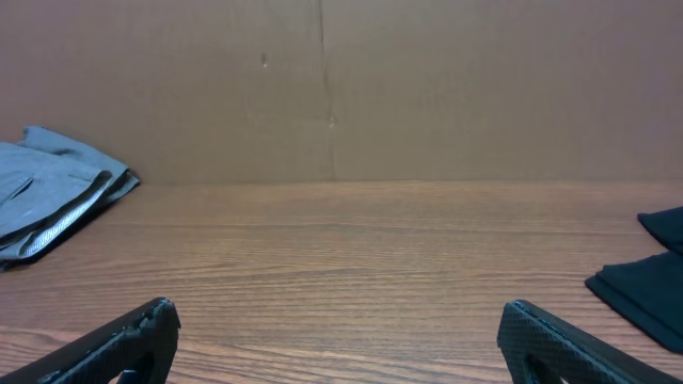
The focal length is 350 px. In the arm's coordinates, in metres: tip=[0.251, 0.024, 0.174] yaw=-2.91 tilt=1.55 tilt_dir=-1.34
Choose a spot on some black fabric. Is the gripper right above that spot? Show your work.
Black fabric: at (638, 287)
Where the gripper would land: below the picture
Error right in the picture ≈ 0.282 m
Error up in the picture ≈ 0.197 m
Picture right, in the arm's axes = (cos(yaw), sin(yaw)) = (cos(-2.91), sin(-2.91)) = (-0.973, -0.230)
Picture up, in the arm's axes = (-sin(yaw), cos(yaw)) = (0.230, -0.973)
Move = error right × picture right + error up × picture up = 0.282 × (-0.973, -0.230) + 0.197 × (0.230, -0.973) = (-0.229, -0.257) m
Target = tip + move = (0.251, 0.024) + (-0.229, -0.257) = (0.022, -0.233) m
Length of the move = √((-0.229)² + (-0.257)²) = 0.344 m
Lined up (within 0.02 m)? 0.344 ≥ 0.02, so no
